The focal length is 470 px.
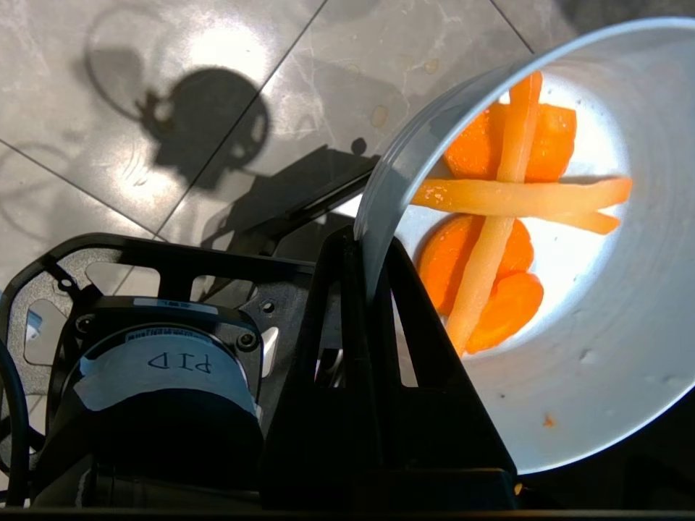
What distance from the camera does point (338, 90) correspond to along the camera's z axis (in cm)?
71.5

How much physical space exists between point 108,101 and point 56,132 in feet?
0.269

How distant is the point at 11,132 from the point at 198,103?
0.247 meters

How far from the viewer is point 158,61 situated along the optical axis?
62.5 centimetres

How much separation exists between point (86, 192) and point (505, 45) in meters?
0.682

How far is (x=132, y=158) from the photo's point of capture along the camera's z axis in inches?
25.63

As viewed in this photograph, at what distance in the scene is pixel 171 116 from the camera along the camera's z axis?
0.652m

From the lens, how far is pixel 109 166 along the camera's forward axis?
64.6 cm

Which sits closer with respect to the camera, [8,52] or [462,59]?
[8,52]

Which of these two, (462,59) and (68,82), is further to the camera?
(462,59)

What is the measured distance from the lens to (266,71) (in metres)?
0.672

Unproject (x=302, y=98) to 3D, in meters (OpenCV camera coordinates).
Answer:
(-0.068, -0.242, 0.704)

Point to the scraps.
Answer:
(508, 210)

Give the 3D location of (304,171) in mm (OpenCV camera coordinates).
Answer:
(-69, -139, 742)

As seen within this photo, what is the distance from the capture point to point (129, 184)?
2.174ft

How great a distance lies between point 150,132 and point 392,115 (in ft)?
1.210

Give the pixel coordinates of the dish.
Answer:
[667,340]

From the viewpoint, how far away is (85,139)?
0.624 m
